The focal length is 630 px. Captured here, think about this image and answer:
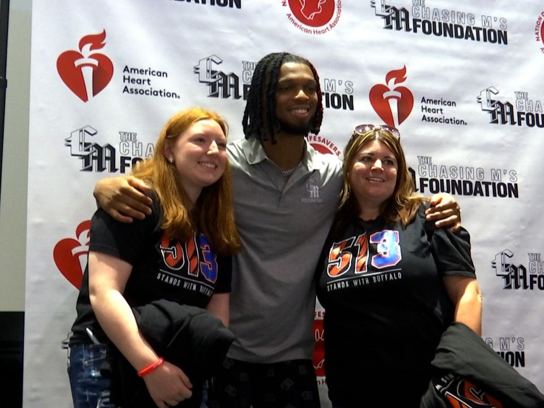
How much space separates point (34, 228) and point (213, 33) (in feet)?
3.42

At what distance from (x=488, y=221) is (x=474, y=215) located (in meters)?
0.08

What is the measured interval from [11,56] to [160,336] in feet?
5.13

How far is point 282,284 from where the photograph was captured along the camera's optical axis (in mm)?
2047

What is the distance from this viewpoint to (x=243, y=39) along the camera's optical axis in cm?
259

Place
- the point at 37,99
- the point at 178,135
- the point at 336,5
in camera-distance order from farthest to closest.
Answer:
1. the point at 336,5
2. the point at 37,99
3. the point at 178,135

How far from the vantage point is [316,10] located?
2704 mm

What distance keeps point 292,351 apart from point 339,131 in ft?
3.37

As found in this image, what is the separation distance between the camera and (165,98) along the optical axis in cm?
244

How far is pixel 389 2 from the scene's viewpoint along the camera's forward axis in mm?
2839

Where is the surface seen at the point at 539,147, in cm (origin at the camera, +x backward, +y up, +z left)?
(-298, 27, -125)

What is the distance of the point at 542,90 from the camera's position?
303 cm

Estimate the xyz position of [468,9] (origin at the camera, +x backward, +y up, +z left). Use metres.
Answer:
(-2.98, 0.91, -0.92)

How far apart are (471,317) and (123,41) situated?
1600 mm

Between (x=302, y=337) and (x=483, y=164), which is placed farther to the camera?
(x=483, y=164)

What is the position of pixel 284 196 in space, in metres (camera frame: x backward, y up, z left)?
(-2.11, 0.03, -0.04)

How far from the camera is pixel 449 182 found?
2813 mm

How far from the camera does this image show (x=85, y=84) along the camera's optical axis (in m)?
2.35

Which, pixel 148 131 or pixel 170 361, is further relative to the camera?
pixel 148 131

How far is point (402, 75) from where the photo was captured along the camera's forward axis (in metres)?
2.82

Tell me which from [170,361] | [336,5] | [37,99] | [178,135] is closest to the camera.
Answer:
[170,361]

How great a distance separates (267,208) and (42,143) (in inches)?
34.3

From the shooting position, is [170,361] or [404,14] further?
[404,14]
